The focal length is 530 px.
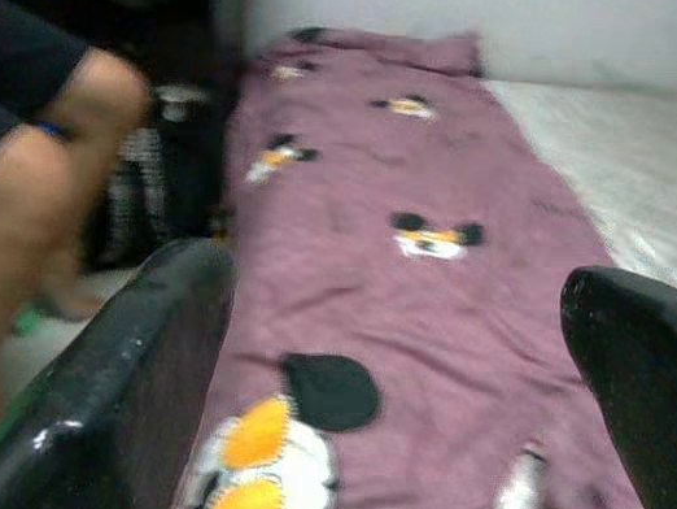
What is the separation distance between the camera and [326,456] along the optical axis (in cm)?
42.2

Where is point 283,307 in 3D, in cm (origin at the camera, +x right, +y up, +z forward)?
(-5.8, -5.6, 56.5)

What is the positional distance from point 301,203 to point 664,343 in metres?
0.696

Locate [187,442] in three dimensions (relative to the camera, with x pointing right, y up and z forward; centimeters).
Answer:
(-2.3, -2.9, 8.3)

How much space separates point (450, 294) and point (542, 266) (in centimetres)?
14.4

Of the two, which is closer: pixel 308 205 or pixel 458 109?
pixel 308 205

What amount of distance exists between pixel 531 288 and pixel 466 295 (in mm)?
87

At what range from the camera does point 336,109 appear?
1.000 m

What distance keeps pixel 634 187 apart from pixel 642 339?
3.226 feet

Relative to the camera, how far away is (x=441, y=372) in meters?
0.501

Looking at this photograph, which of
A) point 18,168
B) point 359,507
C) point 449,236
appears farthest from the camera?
point 449,236

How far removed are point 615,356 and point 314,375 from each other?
1.385ft

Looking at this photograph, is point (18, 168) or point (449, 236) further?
point (449, 236)

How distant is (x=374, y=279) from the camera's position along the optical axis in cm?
61.4

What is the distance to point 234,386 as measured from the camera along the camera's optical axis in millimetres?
494

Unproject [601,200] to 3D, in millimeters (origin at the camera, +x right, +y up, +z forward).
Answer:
(447, 92, 869)

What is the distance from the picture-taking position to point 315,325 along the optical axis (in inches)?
21.42

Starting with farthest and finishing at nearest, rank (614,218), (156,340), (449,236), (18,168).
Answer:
(614,218) > (449,236) > (18,168) > (156,340)

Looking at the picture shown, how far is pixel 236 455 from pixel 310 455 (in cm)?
6.1

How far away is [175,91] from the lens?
1.061 meters

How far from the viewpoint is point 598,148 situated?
1059 millimetres

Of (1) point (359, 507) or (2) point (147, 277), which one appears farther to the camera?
(1) point (359, 507)

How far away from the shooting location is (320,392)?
1.548 ft
